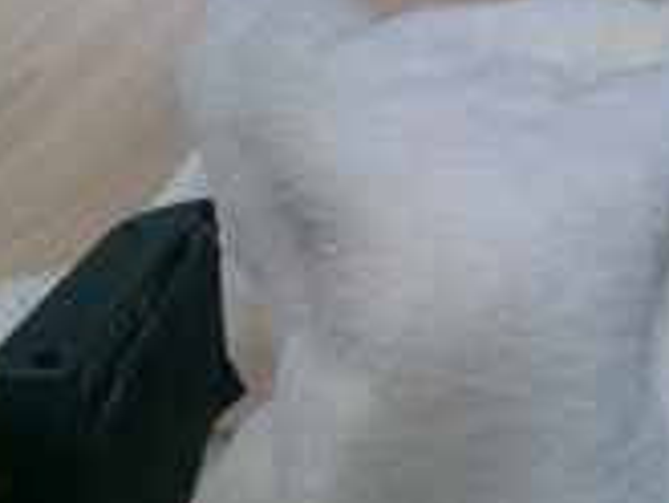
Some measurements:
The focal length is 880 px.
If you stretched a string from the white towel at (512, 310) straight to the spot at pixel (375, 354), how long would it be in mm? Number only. 28
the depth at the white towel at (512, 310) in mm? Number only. 166
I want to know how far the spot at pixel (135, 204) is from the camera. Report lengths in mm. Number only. 303
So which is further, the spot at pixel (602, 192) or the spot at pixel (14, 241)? spot at pixel (14, 241)
